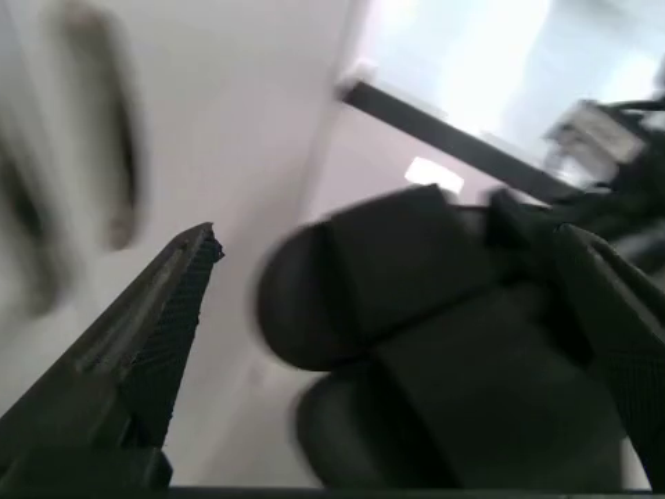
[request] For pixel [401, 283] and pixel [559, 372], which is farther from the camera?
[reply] Looks like pixel [401, 283].
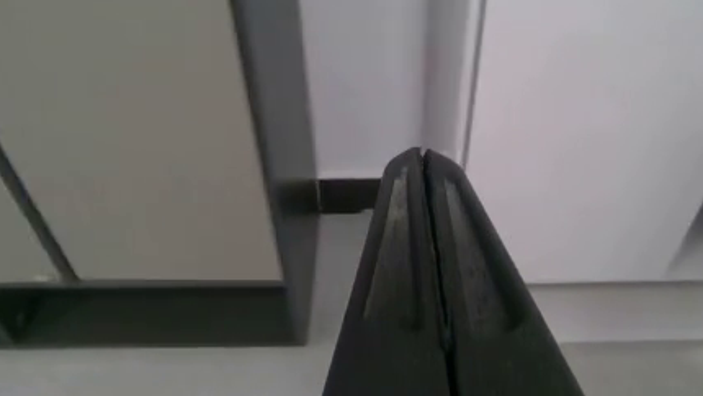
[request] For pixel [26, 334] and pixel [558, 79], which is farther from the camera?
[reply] Looks like pixel [26, 334].
